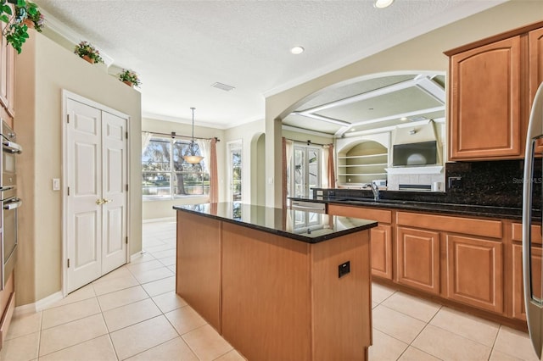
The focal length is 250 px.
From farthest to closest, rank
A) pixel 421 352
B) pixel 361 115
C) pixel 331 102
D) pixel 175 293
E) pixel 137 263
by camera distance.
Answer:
pixel 361 115 → pixel 331 102 → pixel 137 263 → pixel 175 293 → pixel 421 352

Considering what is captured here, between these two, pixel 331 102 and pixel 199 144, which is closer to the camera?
pixel 331 102

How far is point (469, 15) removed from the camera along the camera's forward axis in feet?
7.92

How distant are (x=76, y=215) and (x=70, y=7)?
6.94ft

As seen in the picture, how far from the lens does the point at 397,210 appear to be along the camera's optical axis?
2625 mm

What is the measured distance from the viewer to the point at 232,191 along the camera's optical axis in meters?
7.78

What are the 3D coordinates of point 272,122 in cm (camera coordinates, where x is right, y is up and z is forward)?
(2, 107, 459)

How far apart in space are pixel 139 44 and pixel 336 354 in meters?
3.72

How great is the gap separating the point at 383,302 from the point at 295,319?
156cm

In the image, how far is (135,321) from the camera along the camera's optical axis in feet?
7.04

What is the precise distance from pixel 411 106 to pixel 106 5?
5.69 m

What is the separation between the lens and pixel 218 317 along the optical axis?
1.96m

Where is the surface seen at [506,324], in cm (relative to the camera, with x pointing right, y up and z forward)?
(194, -119, 205)

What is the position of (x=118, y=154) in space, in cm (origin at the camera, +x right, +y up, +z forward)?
(-209, 35, 340)

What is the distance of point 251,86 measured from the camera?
4.48 m

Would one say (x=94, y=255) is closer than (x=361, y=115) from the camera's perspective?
Yes

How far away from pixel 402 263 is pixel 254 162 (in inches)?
206

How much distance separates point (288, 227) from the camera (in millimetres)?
1469

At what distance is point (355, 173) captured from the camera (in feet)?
29.3

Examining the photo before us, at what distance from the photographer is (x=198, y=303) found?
88.4 inches

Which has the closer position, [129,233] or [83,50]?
[83,50]

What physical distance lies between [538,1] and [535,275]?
2260 mm

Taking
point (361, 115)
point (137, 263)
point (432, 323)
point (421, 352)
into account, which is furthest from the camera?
point (361, 115)
